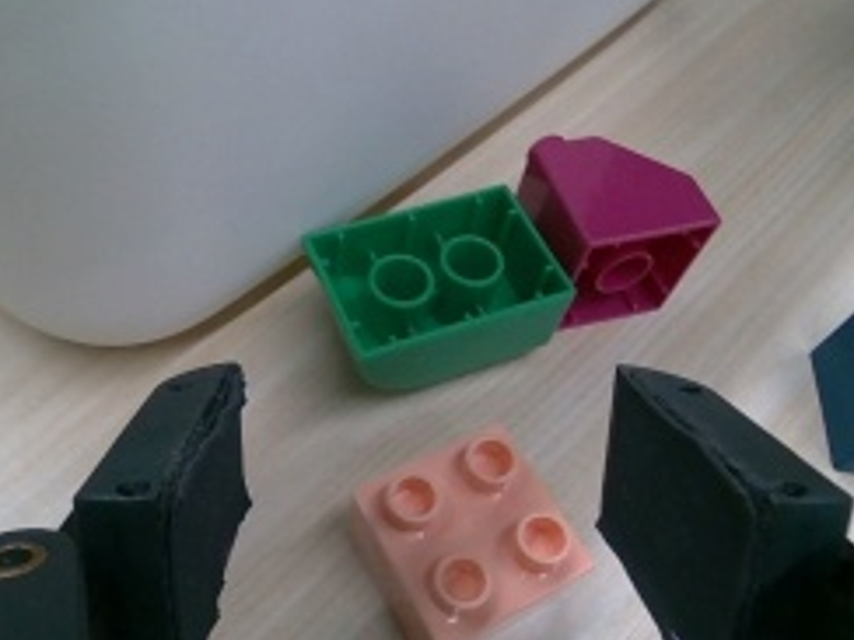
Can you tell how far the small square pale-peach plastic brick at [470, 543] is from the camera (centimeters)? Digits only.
13
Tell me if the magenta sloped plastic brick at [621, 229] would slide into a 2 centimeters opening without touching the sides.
no
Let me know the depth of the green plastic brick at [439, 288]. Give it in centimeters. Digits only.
16
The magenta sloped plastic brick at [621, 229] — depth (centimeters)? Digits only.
15
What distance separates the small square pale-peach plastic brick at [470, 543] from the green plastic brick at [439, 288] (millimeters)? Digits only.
55
